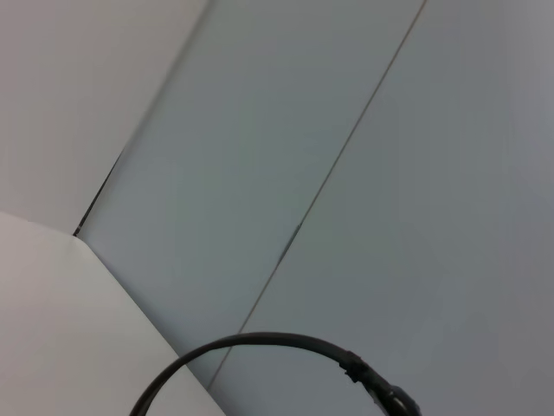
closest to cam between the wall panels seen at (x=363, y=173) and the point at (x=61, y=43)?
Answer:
The wall panels seen at (x=363, y=173).
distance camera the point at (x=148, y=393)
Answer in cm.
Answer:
Roughly 48.0 cm.
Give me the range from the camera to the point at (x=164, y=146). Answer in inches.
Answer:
Roughly 30.3 in.
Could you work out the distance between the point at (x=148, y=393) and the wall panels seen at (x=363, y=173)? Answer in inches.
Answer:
Roughly 11.4 in.
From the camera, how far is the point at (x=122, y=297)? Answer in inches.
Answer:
Roughly 26.8 in.
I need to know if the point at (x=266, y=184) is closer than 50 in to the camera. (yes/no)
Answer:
Yes.
